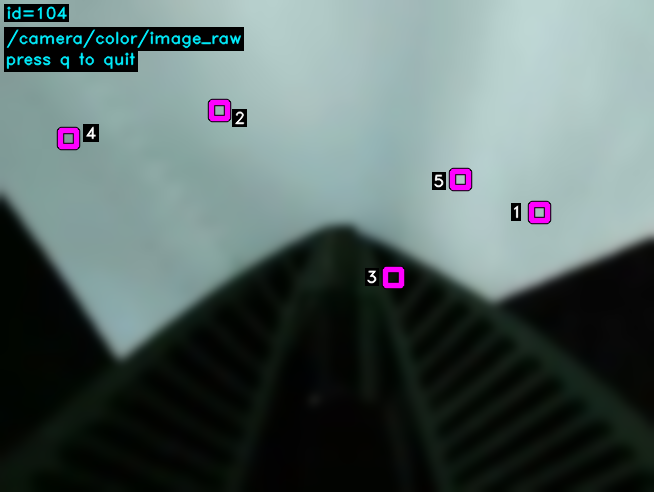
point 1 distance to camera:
14.2 cm.
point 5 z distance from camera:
14.2 cm.
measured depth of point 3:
12.4 cm.
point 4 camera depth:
14.6 cm.
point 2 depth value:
14.3 cm.
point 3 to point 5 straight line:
2.4 cm.
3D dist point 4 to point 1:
6.4 cm.
